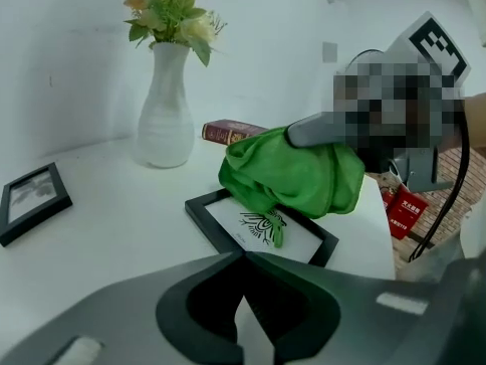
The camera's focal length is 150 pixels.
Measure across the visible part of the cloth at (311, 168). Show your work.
Actual size ≈ 13.4 cm
Opposite edges: (240, 202), (351, 149)
Size in the image = √((351 − 240)² + (202 − 149)²) = 123 px
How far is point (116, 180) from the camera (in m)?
0.197
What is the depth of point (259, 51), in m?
0.570
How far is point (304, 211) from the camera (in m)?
0.153
